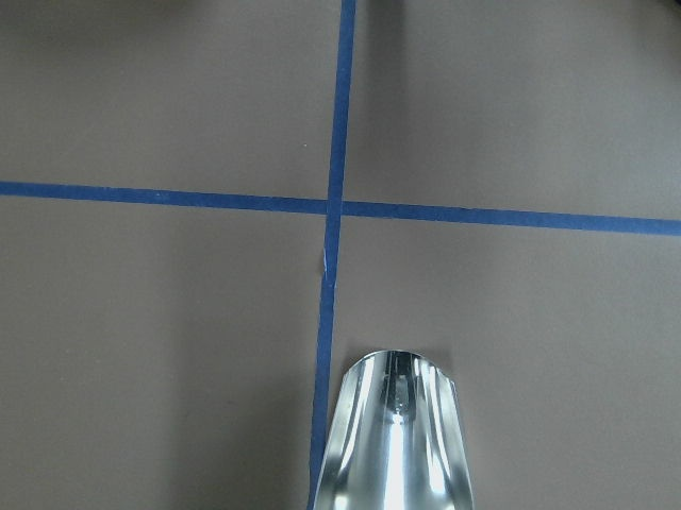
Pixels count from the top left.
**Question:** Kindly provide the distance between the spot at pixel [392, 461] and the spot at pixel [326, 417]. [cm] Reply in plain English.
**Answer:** Taking depth into account, the spot at pixel [392, 461] and the spot at pixel [326, 417] are 5.3 centimeters apart.

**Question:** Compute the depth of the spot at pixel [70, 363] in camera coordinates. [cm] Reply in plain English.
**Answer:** The distance from the camera to the spot at pixel [70, 363] is 34.5 centimeters.

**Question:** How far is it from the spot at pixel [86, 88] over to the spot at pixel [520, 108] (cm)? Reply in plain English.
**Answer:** The distance from the spot at pixel [86, 88] to the spot at pixel [520, 108] is 30.0 centimeters.

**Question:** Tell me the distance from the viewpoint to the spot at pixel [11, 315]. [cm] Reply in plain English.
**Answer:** The spot at pixel [11, 315] appears at a camera distance of 34.8 centimeters.

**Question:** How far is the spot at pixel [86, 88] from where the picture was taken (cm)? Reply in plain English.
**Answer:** The spot at pixel [86, 88] is at a depth of 34.5 centimeters.

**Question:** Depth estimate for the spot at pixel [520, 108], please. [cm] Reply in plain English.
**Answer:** The camera depth at the spot at pixel [520, 108] is 32.9 centimeters.

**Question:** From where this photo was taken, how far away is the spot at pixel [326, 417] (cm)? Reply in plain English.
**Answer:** From the lens, the spot at pixel [326, 417] is about 33.5 centimeters away.

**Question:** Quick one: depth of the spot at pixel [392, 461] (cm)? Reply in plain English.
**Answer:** The camera sees the spot at pixel [392, 461] at a depth of 30.8 centimeters.

